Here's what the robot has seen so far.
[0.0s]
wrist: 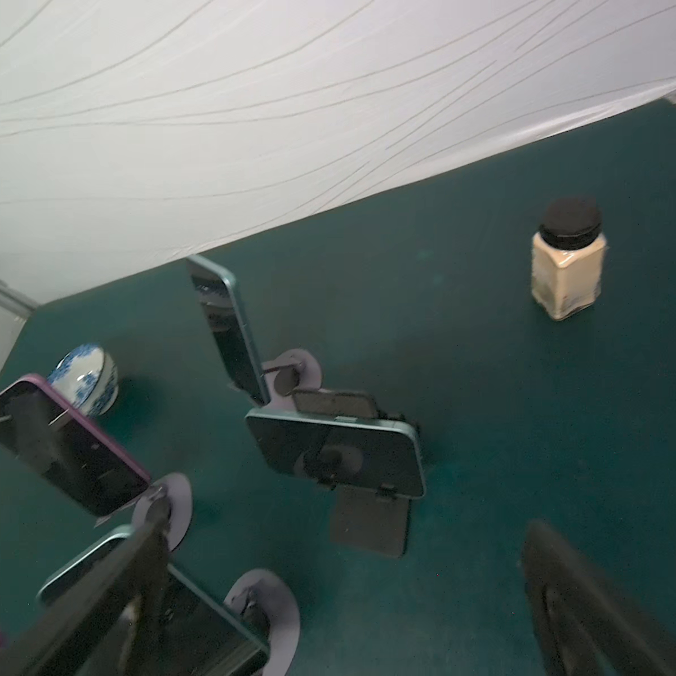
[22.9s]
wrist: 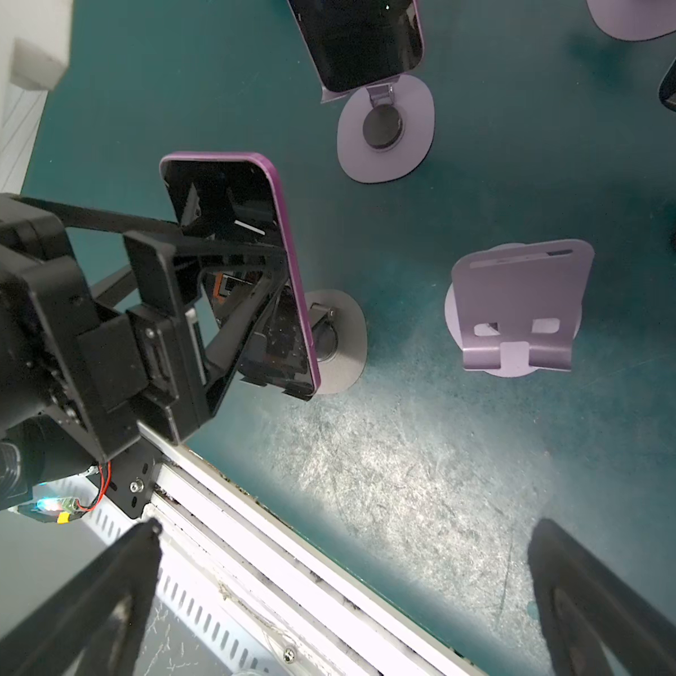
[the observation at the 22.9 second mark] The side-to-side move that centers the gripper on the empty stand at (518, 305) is 3.5 inches right.
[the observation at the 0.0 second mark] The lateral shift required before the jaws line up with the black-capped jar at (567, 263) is 7.0 inches right.
